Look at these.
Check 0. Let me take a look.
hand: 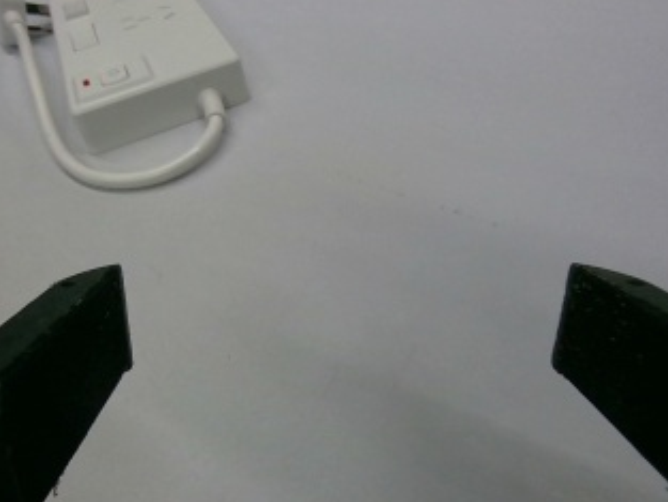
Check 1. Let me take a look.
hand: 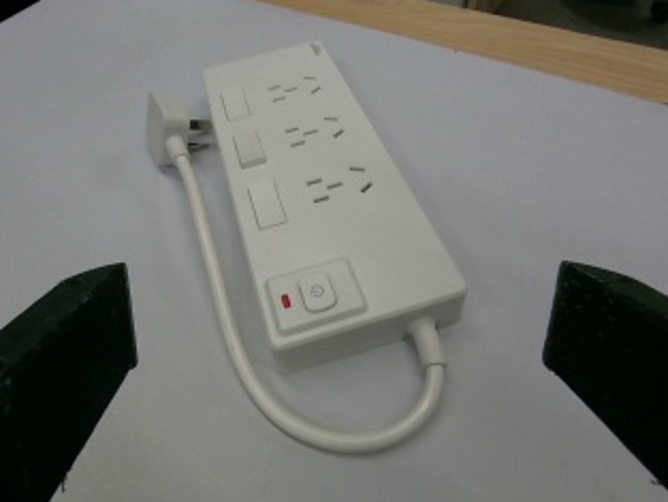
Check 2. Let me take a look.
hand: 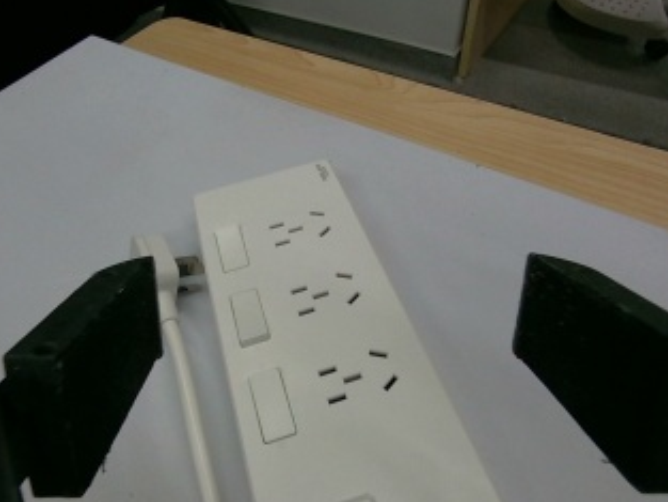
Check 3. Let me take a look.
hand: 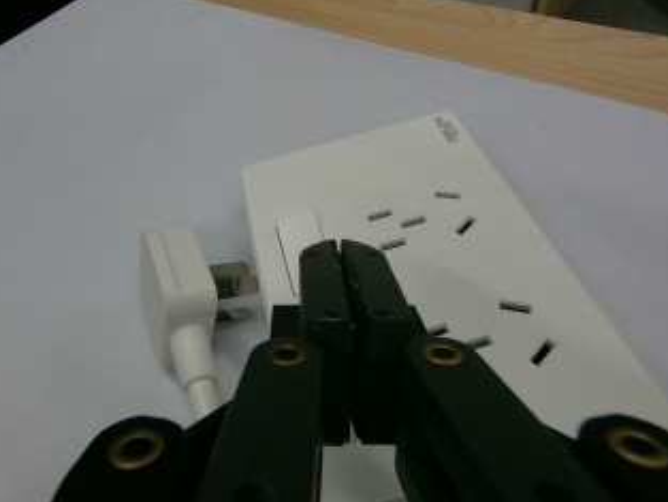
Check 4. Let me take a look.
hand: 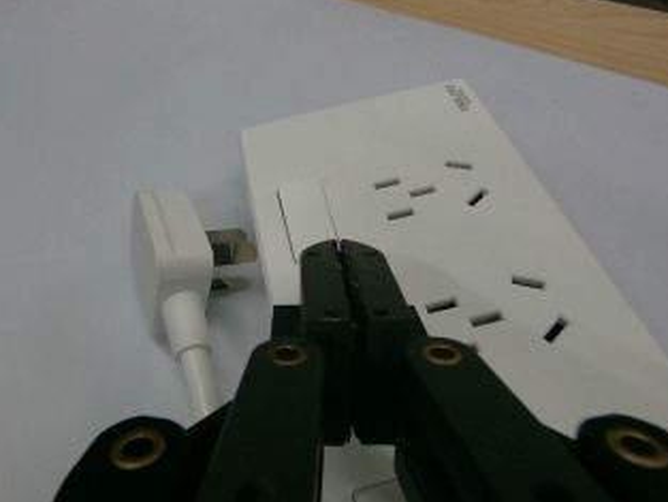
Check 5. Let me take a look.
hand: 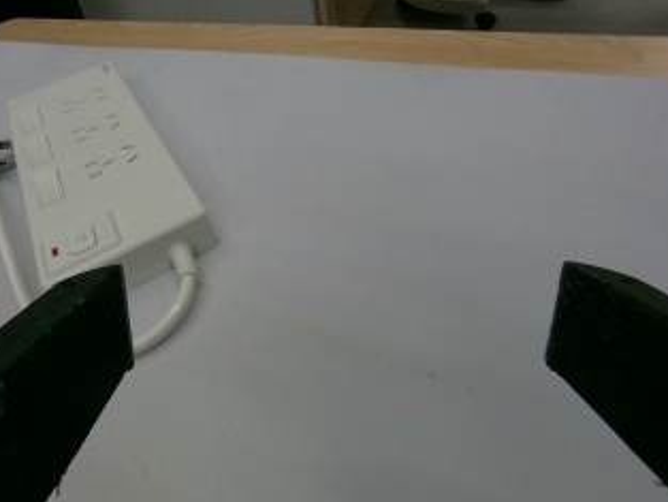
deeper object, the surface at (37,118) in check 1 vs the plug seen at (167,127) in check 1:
The surface at (37,118) in check 1.
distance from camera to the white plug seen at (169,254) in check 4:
0.122 m.
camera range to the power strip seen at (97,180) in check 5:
0.252 m.
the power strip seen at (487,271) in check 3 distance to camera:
0.136 m.
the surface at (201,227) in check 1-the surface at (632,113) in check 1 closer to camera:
The surface at (201,227) in check 1.
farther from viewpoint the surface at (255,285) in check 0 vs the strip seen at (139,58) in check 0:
The strip seen at (139,58) in check 0.
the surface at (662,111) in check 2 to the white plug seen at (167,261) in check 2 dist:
1.471 m.
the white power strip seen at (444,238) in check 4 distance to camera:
0.132 m.
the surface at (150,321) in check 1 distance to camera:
0.221 m.
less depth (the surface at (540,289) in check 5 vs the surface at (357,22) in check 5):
The surface at (540,289) in check 5.
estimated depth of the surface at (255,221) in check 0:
0.189 m.
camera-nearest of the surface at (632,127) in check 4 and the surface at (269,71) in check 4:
The surface at (632,127) in check 4.
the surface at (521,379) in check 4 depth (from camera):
0.108 m.
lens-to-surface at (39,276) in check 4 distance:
0.163 m.
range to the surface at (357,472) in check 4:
0.081 m.
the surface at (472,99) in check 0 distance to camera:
0.232 m.
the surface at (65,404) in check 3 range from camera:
0.149 m.
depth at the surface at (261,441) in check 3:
0.054 m.
